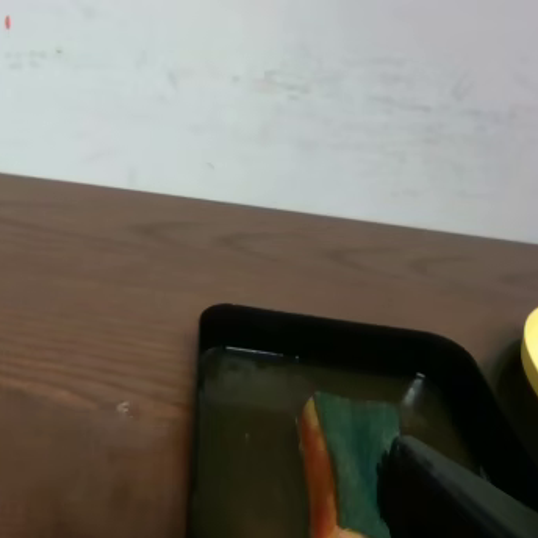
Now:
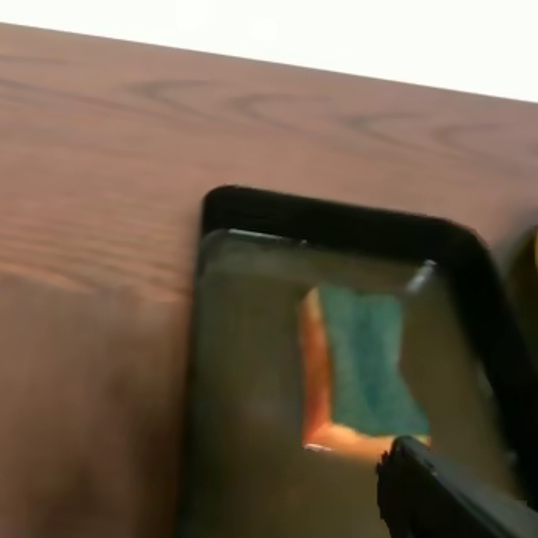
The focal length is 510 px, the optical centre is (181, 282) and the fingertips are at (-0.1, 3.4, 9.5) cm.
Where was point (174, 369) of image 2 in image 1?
[175, 482]
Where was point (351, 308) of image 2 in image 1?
[348, 415]
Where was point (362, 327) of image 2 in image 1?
[360, 432]
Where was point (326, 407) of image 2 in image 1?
[332, 513]
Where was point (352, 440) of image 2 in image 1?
out of view
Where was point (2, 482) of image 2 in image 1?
out of view
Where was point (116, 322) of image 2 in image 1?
[117, 436]
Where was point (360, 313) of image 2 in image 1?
[357, 419]
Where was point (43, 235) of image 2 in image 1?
[47, 353]
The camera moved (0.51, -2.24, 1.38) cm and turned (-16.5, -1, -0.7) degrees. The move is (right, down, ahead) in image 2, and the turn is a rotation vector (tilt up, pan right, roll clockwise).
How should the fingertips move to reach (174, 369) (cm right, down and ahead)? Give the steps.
Match in image 1: (175, 482)
Lens distortion: small
With the camera's turn undone = (175, 482) rotated by (16.5, 1, 0.7) degrees = (183, 326)
Parallax in y = 326 - 369 = -43 px
Pixels from centre = 326 - 282 = 44 px
Depth = (focal length * move down - pixels from centre * move ahead) / parallax = (510 * (-2.24) - 44 * 1.38) / (-43) = (-1142.4 - 60.72) / (-43) = -1203.12 / (-43) = 28.0 cm
Right of the camera = (x - centre x) * depth / focal length = (174 - 181) * 28.0 / 510 = -0.4 cm
Down from the camera = (y - centre y) * depth / focal length = (369 - 282) * 28.0 / 510 = 4.8 cm
From the fingertips = (right, down, depth) - fingertips = (-0.4, 4.8, 28.0) - (-0.1, 3.4, 9.5) = (-0.3, 1.4, 18.5) cm
Between the fingers? no
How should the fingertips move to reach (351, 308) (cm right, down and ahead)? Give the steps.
Match in image 1: (348, 415)
Lens distortion: small
With the camera's turn undone = (348, 415) rotated by (16.5, 1, 0.7) degrees = (352, 268)
Parallax in y = 268 - 308 = -40 px
Pixels from centre = 268 - 282 = -14 px
Depth = (focal length * move down - pixels from centre * move ahead) / parallax = (510 * (-2.24) - (-14) * 1.38) / (-40) = (-1142.4 - (-19.32)) / (-40) = -1123.08 / (-40) = 28.1 cm
Right of the camera = (x - centre x) * depth / focal length = (351 - 181) * 28.1 / 510 = 9.4 cm
Down from the camera = (y - centre y) * depth / focal length = (308 - 282) * 28.1 / 510 = 1.4 cm
From the fingertips = (right, down, depth) - fingertips = (9.4, 1.4, 28.1) - (-0.1, 3.4, 9.5) = (9.5, -2.0, 18.6) cm
Between the fingers? no
